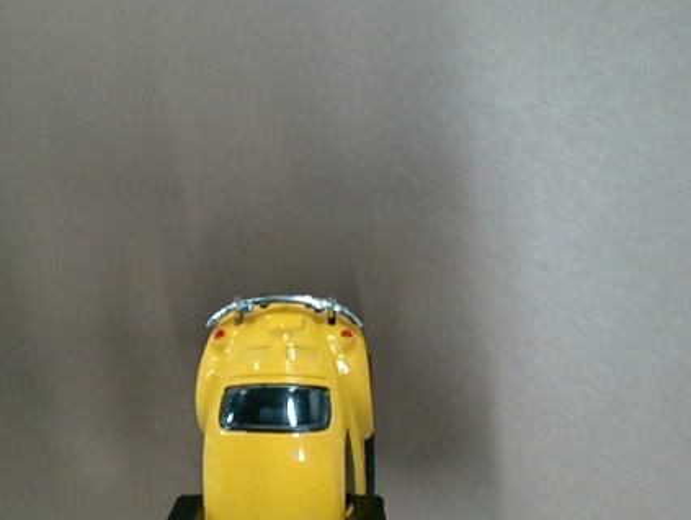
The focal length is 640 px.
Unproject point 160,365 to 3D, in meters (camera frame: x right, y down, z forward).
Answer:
(-0.055, 0.031, 0.183)

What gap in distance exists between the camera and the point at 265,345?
0.151 metres

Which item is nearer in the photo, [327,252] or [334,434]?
[334,434]

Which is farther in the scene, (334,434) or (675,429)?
(675,429)

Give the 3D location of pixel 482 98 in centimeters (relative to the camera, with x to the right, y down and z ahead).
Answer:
(3.5, -4.1, 16.7)

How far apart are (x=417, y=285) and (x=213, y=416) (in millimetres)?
65

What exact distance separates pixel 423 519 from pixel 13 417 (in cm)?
12.9

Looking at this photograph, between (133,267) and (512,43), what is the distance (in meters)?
0.120

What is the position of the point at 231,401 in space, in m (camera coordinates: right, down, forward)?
(-0.027, 0.033, 0.146)

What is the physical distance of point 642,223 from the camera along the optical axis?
0.166 metres

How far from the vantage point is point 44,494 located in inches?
7.55

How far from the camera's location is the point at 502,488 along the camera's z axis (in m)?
0.177

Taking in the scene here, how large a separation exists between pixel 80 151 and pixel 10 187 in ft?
0.082

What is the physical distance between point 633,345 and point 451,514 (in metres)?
0.068

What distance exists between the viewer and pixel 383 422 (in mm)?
178

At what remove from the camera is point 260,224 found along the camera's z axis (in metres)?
0.176

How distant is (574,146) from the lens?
166mm

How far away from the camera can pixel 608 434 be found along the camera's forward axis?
0.173 metres

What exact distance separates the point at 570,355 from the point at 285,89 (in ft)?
0.344

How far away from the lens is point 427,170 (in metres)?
0.171
